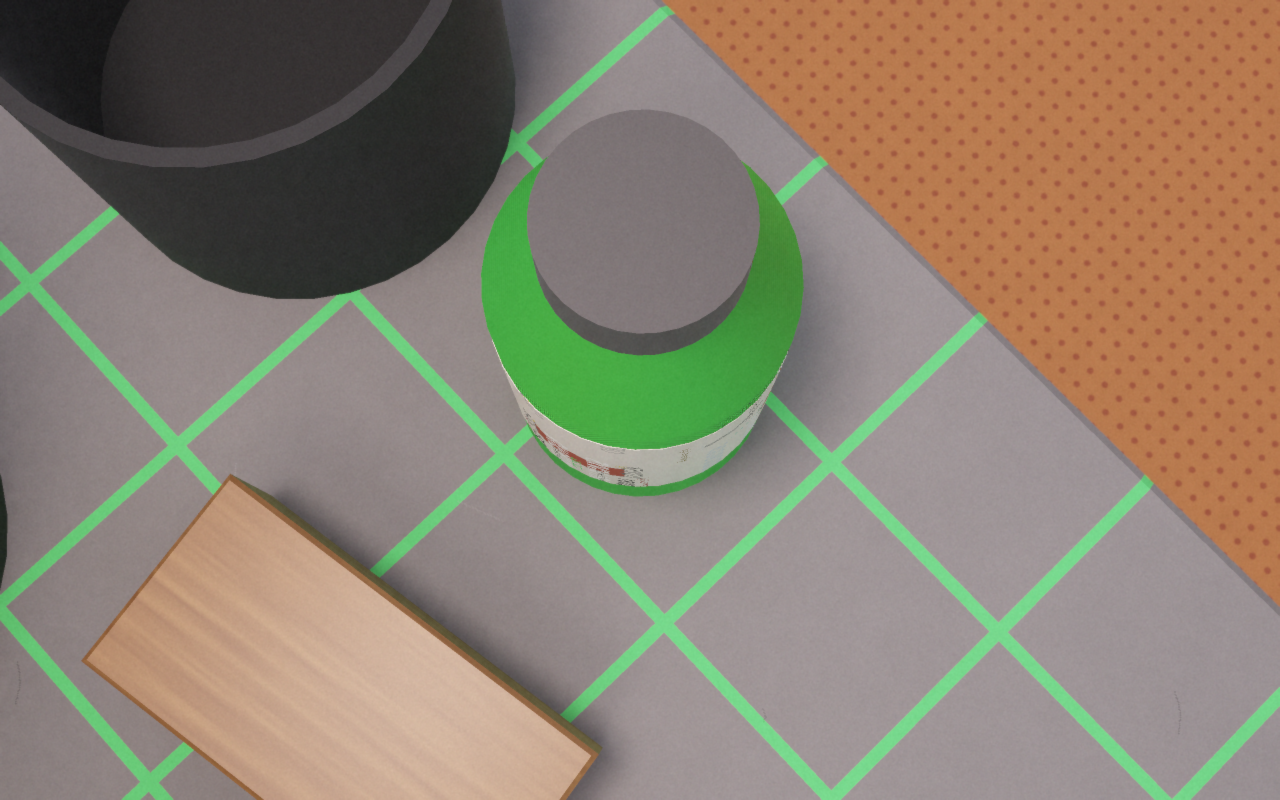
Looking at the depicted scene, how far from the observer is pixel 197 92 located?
0.297 m

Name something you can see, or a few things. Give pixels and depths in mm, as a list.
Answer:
- block [323,673]: 250 mm

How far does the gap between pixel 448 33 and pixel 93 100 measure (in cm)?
9.9

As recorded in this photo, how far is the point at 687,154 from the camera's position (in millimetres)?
198

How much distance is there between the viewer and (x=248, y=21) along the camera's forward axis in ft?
0.984

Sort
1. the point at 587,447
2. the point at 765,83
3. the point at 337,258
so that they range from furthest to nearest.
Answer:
the point at 765,83, the point at 337,258, the point at 587,447

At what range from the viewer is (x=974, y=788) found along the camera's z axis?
27.7 centimetres

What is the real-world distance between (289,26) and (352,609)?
12.0 centimetres

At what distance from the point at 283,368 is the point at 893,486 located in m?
0.118

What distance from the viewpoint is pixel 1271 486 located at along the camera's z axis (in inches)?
44.38

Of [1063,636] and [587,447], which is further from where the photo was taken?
[1063,636]

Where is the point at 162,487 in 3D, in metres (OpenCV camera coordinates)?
(-0.090, 0.016, 0.287)

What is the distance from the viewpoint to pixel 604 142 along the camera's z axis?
0.198 m

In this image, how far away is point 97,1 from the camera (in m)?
0.289

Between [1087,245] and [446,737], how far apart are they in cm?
100.1

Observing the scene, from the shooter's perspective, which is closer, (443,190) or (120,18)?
(443,190)

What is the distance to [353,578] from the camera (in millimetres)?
253

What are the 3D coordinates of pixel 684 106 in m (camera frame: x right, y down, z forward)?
(0.009, -0.058, 0.301)
